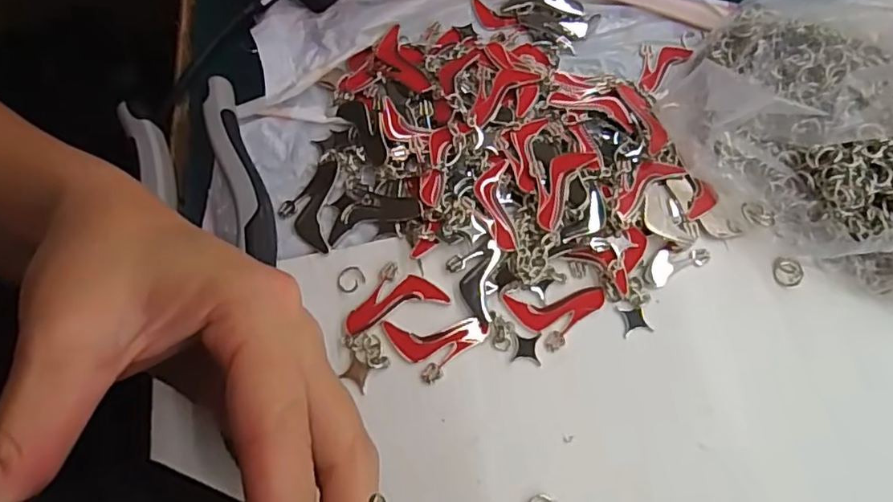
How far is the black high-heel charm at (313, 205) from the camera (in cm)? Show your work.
Endpoints: (328, 160), (317, 252)
Actual span ≈ 4.5 cm
Span in the image = √((328 - 317)² + (252 - 160)²) = 93 px
Focal length ≈ 590 px
Depth = focal length × actual span / span in the image = 590 × 4.5 / 93 = 28.5 cm
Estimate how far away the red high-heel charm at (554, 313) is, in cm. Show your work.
Endpoints: (504, 306), (604, 299)
Actual span ≈ 4.6 cm
Span in the image = √((604 - 504)² + (306 - 299)²) = 100 px
Depth = focal length × actual span / span in the image = 590 × 4.6 / 100 = 27.1 cm
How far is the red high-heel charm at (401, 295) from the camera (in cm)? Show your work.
Endpoints: (344, 331), (448, 295)
Actual span ≈ 5.0 cm
Span in the image = √((448 - 344)² + (331 - 295)²) = 110 px
Depth = focal length × actual span / span in the image = 590 × 5.0 / 110 = 26.8 cm
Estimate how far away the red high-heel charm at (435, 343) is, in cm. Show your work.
Endpoints: (383, 331), (488, 331)
Actual span ≈ 4.6 cm
Span in the image = 488 - 383 = 105 px
Depth = focal length × actual span / span in the image = 590 × 4.6 / 105 = 25.8 cm
